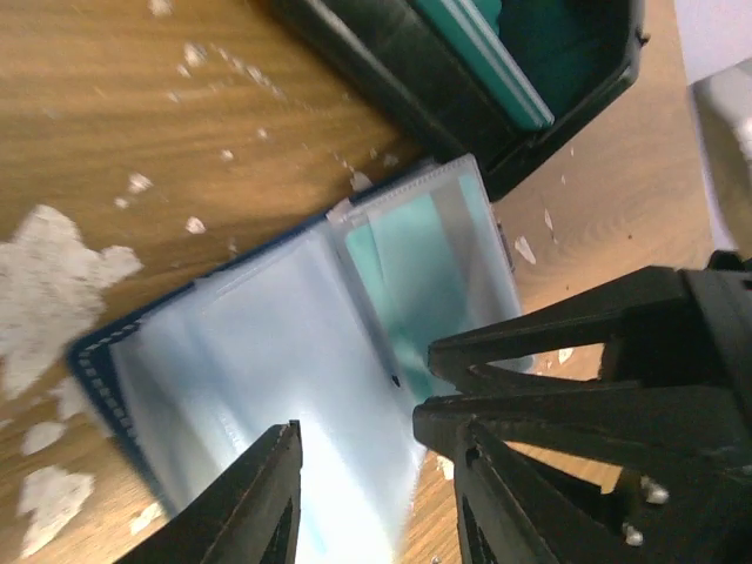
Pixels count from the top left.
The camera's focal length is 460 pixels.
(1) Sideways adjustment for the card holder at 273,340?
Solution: Something like 30 mm to the left.
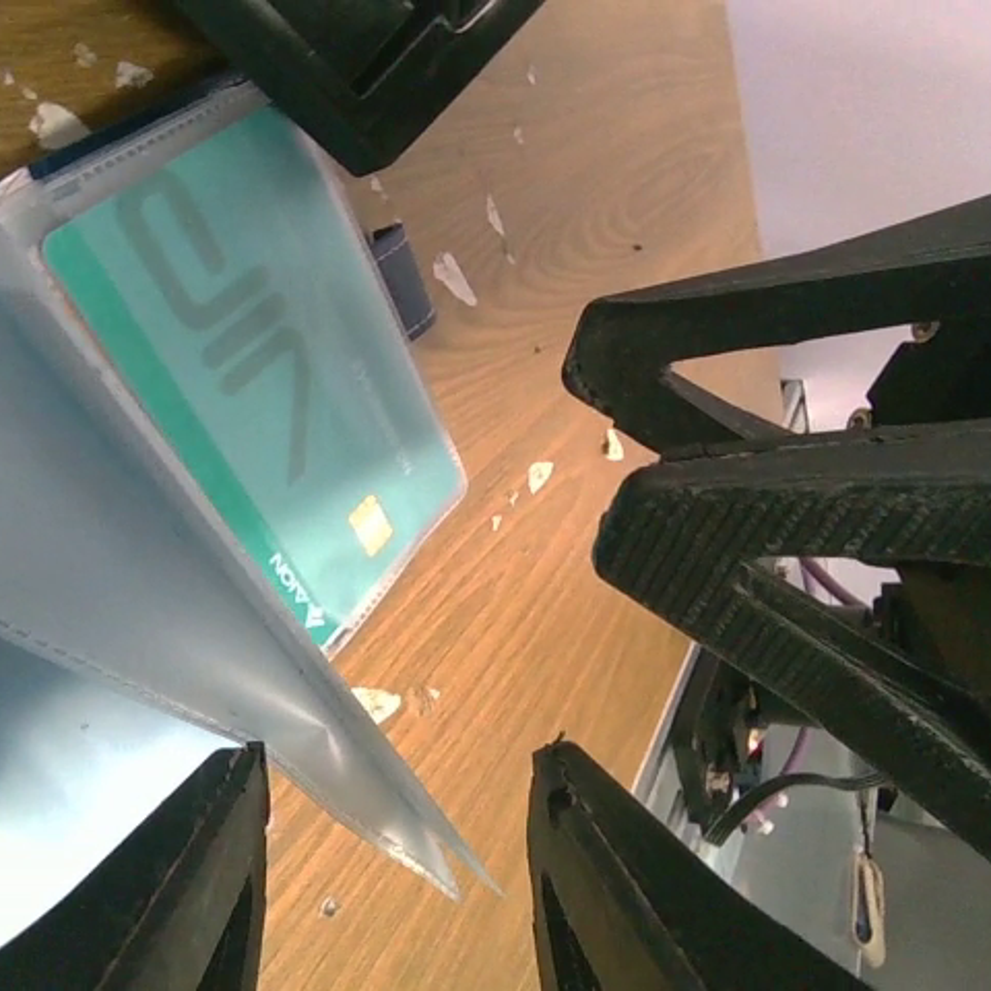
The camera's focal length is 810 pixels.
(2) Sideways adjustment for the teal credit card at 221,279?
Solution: Something like 29 mm to the left.
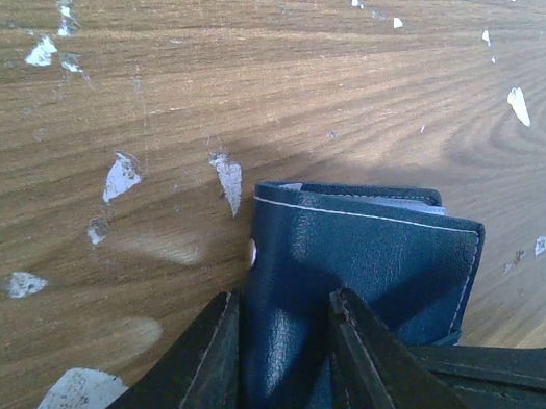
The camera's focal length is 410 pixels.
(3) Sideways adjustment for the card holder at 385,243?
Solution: Something like 25 mm to the right.
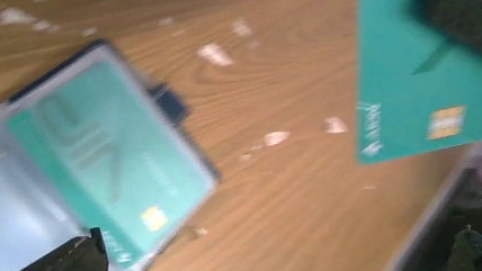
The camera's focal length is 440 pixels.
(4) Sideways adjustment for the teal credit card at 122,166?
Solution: Something like 71 mm to the left.
